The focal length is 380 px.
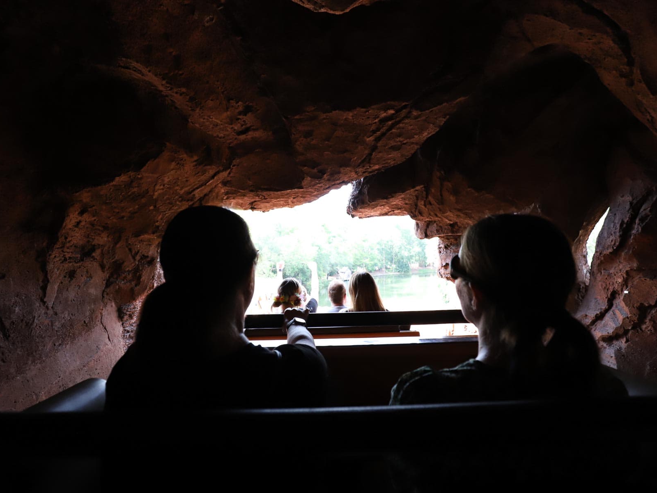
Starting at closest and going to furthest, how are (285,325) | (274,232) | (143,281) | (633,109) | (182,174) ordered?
(285,325) < (633,109) < (182,174) < (143,281) < (274,232)

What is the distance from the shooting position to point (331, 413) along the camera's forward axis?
57cm

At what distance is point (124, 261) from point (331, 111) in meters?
1.66

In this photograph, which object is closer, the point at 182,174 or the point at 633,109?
the point at 633,109

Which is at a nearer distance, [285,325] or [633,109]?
[285,325]

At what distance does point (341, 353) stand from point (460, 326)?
15.9ft

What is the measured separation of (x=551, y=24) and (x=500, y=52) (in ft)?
0.82

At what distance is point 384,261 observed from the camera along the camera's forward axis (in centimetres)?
769

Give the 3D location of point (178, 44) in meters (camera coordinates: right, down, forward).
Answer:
(-0.64, -0.86, 1.59)

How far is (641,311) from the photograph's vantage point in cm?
225

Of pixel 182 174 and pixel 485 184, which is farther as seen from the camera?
pixel 485 184

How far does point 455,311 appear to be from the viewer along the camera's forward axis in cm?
213

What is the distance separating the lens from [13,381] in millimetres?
1567

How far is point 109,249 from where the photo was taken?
2.29 meters

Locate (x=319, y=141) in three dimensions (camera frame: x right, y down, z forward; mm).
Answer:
(-52, -616, 2207)

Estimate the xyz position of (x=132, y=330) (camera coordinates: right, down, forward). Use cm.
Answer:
(-140, 60, 264)

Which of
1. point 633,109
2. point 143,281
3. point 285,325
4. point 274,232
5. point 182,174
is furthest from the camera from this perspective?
point 274,232

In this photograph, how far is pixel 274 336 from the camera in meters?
2.06

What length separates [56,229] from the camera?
1.81 metres

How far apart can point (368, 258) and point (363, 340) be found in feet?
20.6

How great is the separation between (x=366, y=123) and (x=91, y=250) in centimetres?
172

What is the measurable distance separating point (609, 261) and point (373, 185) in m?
1.91

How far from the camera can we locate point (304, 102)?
6.07 feet
